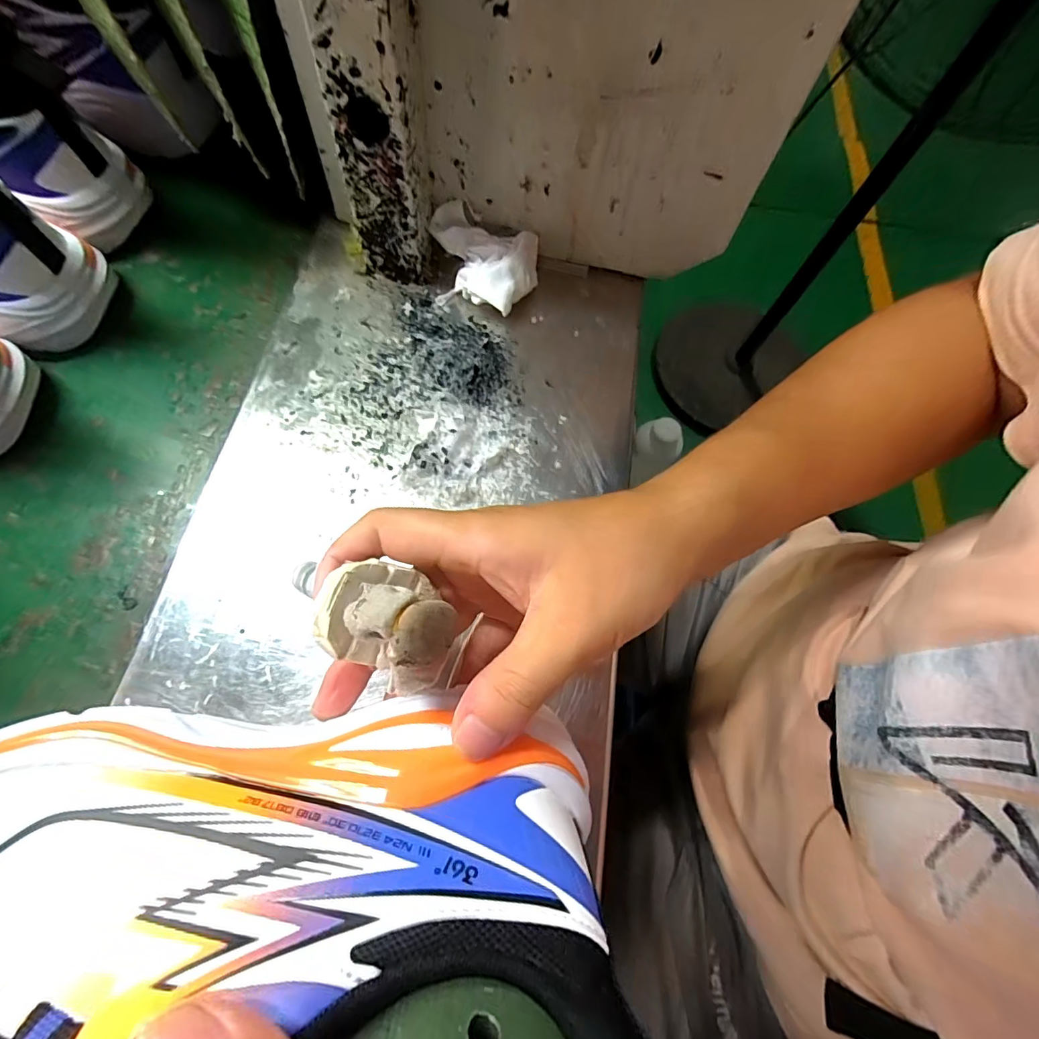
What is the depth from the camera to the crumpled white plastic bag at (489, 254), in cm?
31.5
